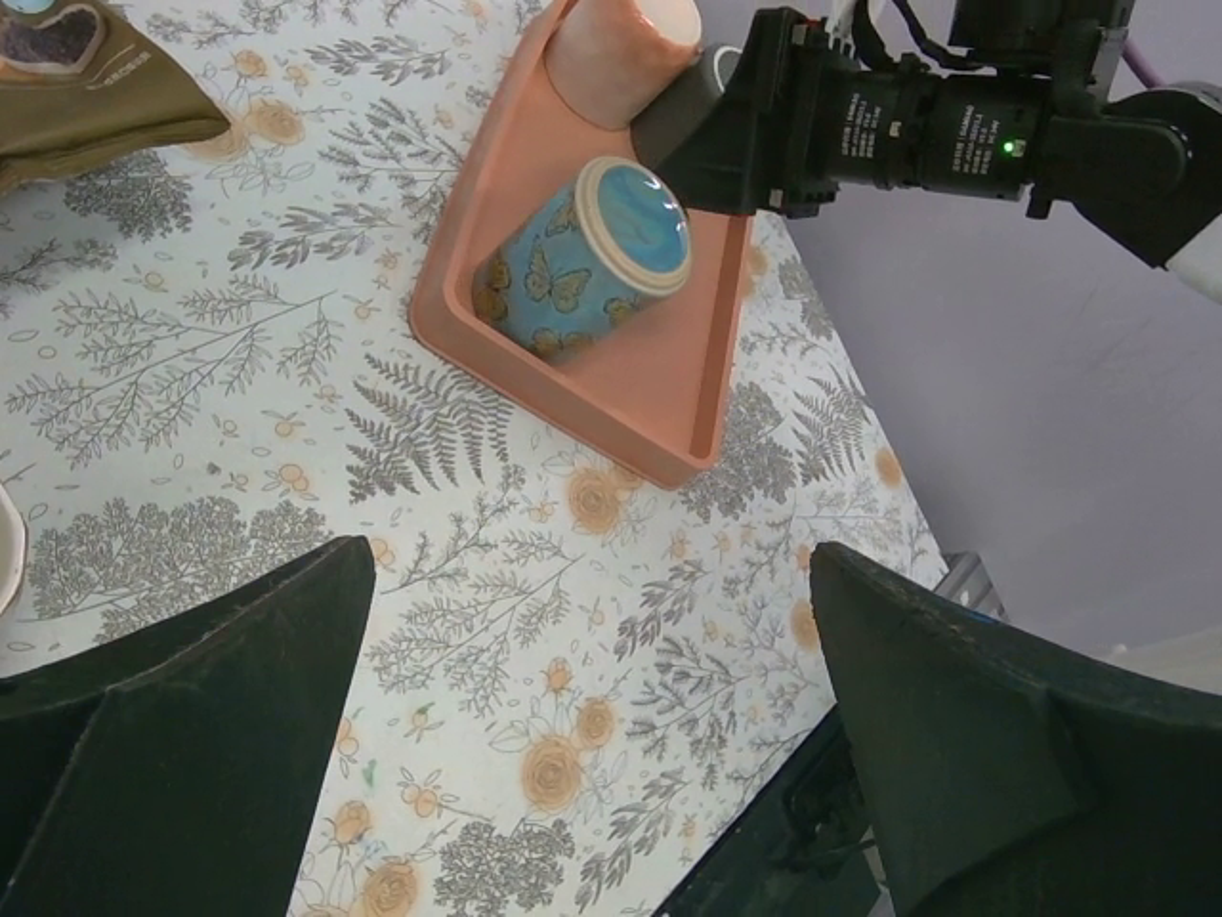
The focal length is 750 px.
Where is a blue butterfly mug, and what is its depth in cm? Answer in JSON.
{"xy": [604, 249], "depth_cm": 38.5}
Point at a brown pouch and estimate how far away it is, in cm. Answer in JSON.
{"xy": [90, 94], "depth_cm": 30.7}
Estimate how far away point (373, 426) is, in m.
0.42
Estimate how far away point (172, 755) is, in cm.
8.0
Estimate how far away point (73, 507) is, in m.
0.33
